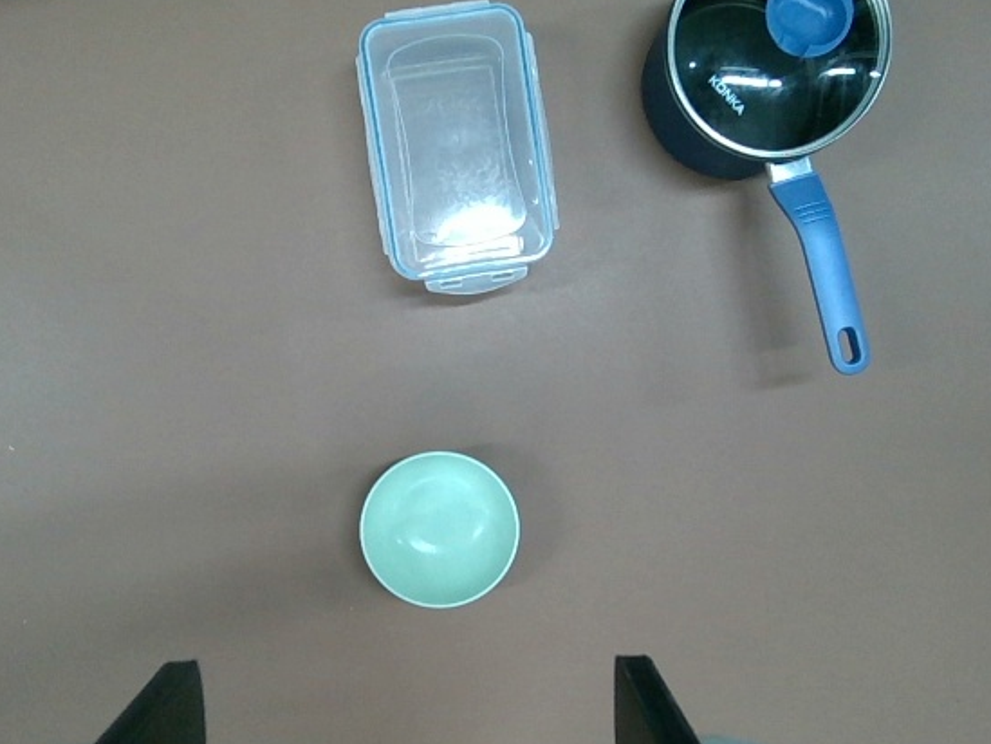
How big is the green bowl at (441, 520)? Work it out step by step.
True size ≈ 13.7 cm
Edge pixels: (384, 585), (495, 474)
Size in pixels = √((495 − 384)² + (585 − 474)²) = 157 px
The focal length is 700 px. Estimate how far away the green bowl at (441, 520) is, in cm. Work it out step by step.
Distance = focal length × true size / size in pixels = 700 × 13.7 / 157 = 61.1 cm
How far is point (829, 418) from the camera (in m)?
0.630
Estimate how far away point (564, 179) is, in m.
0.611
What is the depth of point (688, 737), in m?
0.116
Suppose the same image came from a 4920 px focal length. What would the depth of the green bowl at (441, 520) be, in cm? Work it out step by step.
Distance = focal length × true size / size in pixels = 4920 × 13.7 / 157 = 429.3 cm
